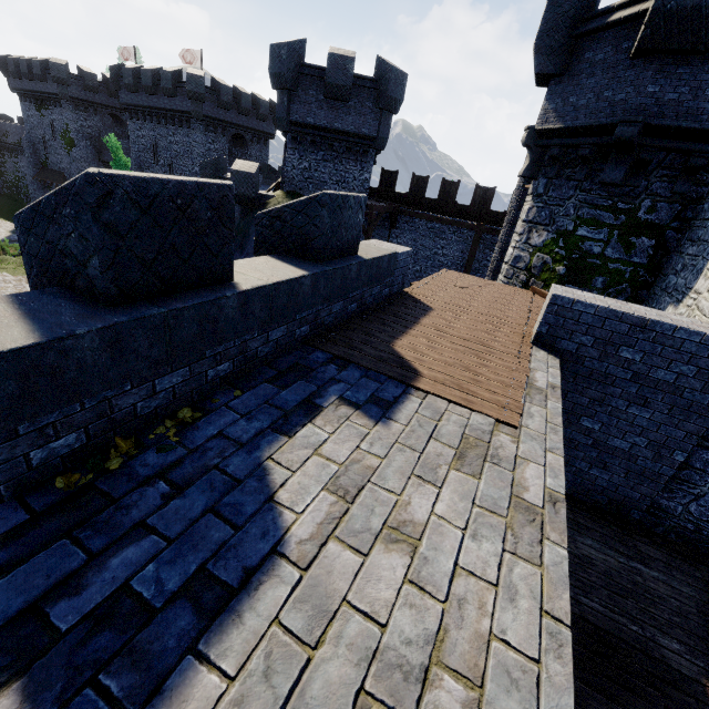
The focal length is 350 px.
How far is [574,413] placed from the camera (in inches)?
268

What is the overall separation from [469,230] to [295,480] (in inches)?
809

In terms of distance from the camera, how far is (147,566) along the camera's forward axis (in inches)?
84.0

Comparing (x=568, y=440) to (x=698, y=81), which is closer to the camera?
(x=568, y=440)

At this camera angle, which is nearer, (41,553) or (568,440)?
(41,553)

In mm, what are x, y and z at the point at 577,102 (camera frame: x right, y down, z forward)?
(6061, -6843, 9625)

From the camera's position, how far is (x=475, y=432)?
392 cm

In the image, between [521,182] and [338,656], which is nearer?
[338,656]

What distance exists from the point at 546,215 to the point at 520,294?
9.83ft

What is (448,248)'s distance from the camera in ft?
69.7

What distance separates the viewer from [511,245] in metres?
12.7

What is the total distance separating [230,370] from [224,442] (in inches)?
39.4

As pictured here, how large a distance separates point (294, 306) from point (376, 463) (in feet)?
7.66

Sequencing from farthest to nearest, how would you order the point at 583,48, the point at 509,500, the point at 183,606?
1. the point at 583,48
2. the point at 509,500
3. the point at 183,606

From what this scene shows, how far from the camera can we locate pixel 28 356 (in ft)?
7.17

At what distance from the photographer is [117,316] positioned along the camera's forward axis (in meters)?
2.70

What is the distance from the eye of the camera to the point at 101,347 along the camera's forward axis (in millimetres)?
2566

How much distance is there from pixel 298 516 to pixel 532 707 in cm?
168

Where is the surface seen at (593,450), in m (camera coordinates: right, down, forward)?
(4.63, 1.86, 6.88)

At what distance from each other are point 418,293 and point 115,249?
6.81 m

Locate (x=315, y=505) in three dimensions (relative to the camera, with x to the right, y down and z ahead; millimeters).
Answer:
(-303, 1165, 2730)

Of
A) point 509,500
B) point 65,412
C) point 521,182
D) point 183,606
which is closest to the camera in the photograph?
point 183,606

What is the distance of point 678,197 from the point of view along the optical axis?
8.79m
